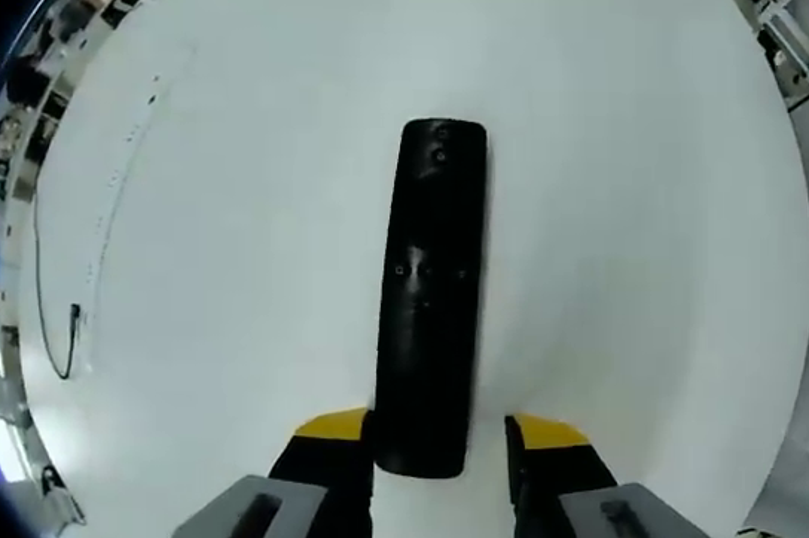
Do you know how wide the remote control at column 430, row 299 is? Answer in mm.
34 millimetres
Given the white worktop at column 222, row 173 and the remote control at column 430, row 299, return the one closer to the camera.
the remote control
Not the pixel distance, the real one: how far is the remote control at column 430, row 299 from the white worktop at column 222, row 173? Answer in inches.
5.5 inches
